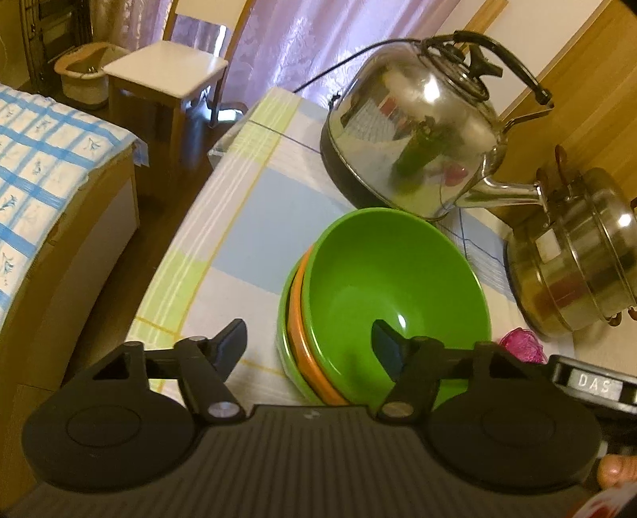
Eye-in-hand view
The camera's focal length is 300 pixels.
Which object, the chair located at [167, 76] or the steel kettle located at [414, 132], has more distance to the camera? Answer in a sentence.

Depth comparison of the chair located at [167, 76] and the steel kettle located at [414, 132]: the farther is the chair.

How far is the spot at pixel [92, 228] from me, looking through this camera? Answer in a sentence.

From the viewpoint of this photo, the spot at pixel [92, 228] is 61.7cm away.

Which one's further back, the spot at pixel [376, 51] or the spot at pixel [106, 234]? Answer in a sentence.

Out of the spot at pixel [376, 51] and the spot at pixel [106, 234], the one further from the camera is the spot at pixel [106, 234].

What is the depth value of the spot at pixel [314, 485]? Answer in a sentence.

From the look of it, the spot at pixel [314, 485] is 4.0cm from the camera.

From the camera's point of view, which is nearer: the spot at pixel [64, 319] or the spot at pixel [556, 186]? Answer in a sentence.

From the camera's viewpoint, the closer of the spot at pixel [64, 319] and the spot at pixel [556, 186] is the spot at pixel [556, 186].

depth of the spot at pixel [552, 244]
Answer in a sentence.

The spot at pixel [552, 244] is at a depth of 37.0cm.

